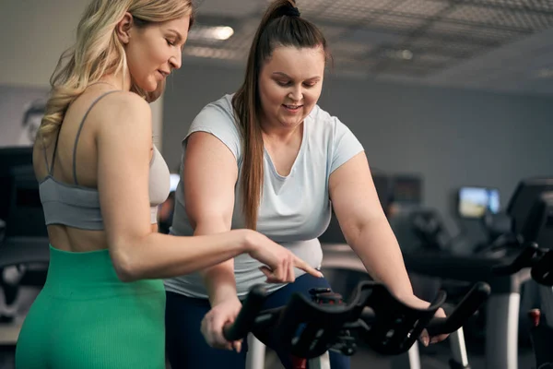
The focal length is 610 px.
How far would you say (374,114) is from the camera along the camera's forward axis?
8.83 metres

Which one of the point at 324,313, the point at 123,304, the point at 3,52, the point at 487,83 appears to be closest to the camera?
the point at 324,313

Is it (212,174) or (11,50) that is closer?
(212,174)

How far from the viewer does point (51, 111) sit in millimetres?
1115

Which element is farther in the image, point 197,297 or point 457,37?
point 457,37

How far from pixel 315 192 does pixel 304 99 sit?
219 mm

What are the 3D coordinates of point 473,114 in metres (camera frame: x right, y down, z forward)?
(2.98, -1.05, 9.32)

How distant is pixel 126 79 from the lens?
118 centimetres

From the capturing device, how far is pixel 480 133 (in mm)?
9359

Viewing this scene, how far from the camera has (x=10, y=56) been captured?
380cm

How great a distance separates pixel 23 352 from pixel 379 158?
26.3 feet

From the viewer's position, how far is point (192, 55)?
7.50 meters

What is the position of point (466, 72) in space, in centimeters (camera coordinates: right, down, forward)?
(249, -147, 805)

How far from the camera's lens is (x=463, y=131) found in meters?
9.27

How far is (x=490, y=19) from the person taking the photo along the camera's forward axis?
5.67 meters

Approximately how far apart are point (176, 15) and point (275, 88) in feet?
0.90

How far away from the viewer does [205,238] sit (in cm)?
102

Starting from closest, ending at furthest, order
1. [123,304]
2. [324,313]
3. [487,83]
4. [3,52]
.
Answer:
[324,313] < [123,304] < [3,52] < [487,83]

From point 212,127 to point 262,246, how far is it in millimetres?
391

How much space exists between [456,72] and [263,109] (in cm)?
719

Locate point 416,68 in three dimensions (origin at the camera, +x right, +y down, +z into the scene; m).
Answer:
(1.81, -1.50, 7.96)

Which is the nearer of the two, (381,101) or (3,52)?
(3,52)

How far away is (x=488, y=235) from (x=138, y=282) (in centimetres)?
739
